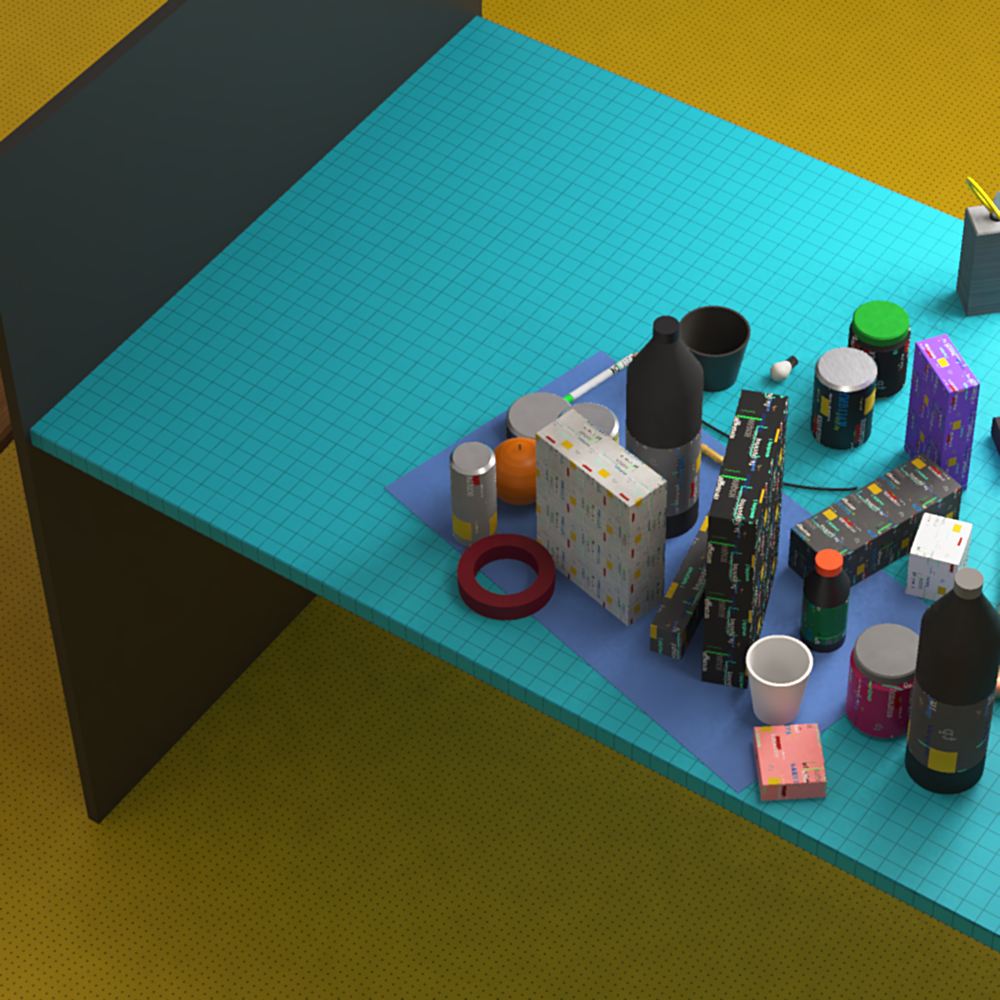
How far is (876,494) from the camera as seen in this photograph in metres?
3.671

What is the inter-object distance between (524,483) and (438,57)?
86.3 cm

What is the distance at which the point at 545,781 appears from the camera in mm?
4482

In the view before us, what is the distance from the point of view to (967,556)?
3.661 meters

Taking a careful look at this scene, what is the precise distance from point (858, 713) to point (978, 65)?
2306 millimetres

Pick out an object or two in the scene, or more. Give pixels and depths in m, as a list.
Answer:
- bottle (825, 604): 3.534 m

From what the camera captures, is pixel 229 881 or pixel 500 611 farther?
pixel 229 881

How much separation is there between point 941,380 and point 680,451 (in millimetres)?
314

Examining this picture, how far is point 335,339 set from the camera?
3.960 m

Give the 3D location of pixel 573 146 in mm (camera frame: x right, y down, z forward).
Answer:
(98, -471, 4199)

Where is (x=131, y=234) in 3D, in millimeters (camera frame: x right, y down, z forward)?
(-453, -327, 3875)

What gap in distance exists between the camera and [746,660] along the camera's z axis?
3484mm

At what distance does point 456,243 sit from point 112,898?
3.430 feet

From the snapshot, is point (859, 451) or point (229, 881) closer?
point (859, 451)

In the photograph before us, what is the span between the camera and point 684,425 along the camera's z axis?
3.585 m

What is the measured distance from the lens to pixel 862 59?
554.4 centimetres

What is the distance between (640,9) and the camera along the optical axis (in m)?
5.651

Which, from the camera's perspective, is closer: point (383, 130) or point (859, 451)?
point (859, 451)
